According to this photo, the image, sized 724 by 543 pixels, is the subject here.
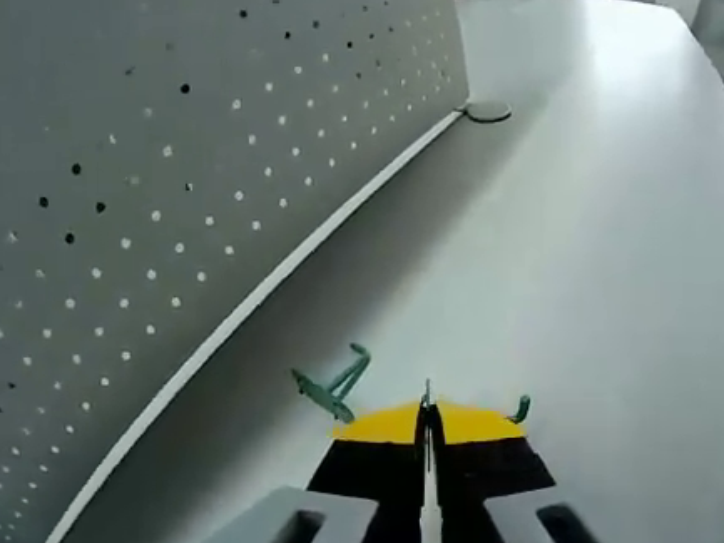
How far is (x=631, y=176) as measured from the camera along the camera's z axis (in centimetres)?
22.3

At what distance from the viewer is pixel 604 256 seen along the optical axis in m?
0.187

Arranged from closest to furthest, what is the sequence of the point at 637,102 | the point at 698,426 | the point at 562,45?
the point at 698,426 → the point at 637,102 → the point at 562,45

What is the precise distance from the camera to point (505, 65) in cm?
45.7

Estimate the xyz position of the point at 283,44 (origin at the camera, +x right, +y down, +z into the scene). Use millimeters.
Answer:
(-57, -144, 192)

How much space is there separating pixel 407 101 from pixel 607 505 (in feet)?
1.105

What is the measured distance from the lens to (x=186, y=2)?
136 millimetres

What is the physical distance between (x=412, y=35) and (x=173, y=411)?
36.3 centimetres

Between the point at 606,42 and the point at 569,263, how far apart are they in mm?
630

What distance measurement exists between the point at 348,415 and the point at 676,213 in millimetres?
264

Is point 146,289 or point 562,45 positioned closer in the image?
point 146,289

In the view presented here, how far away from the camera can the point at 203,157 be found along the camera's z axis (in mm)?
189

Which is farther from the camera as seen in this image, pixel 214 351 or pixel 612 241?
pixel 214 351

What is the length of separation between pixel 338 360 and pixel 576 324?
0.137 metres

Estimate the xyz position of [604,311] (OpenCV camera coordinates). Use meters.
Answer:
(0.134, 0.026, 0.165)

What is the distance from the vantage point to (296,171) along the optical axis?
9.57 inches

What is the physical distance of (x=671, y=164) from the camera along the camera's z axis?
215 mm

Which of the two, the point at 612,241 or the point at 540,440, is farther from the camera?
the point at 612,241

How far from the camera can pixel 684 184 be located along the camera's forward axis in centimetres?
19.5

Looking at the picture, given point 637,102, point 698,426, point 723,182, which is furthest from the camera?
point 637,102

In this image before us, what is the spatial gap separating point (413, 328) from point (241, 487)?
0.139 metres

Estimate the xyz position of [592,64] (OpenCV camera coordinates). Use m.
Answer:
(0.353, -0.325, 0.398)

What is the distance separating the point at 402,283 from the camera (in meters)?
0.229
